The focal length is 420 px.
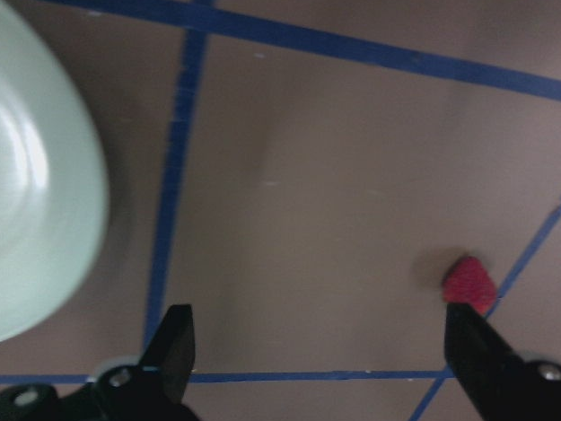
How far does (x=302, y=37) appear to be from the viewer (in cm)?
18.2

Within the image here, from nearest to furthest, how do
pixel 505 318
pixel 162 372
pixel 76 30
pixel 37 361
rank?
pixel 162 372 < pixel 76 30 < pixel 37 361 < pixel 505 318

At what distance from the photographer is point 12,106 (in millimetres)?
171

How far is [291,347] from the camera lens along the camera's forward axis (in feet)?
0.98

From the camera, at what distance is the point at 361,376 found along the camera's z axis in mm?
331

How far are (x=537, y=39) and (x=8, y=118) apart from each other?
241 millimetres

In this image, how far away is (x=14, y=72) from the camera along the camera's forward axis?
0.16 meters

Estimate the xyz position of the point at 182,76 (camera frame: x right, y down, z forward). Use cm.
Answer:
(-4.3, -5.8, 18.4)

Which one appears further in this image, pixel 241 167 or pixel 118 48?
pixel 241 167

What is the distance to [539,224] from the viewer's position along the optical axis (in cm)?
26.7

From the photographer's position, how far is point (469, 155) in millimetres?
229

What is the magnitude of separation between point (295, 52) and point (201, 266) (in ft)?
0.42

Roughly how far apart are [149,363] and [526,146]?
0.22 m

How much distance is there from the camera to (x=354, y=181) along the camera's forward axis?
0.23 metres

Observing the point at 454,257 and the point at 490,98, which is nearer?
the point at 490,98

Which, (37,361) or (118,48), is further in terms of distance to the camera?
(37,361)

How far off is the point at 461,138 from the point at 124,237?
18.7cm

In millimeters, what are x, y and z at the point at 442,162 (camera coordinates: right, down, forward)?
(89, -26, 228)

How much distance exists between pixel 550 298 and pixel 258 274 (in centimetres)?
22.8

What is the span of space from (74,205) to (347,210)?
14.0 centimetres

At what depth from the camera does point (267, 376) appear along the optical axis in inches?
12.32

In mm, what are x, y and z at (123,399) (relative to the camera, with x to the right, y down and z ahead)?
(-34, 41, 92)

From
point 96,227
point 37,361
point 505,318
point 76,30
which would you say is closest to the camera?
point 76,30
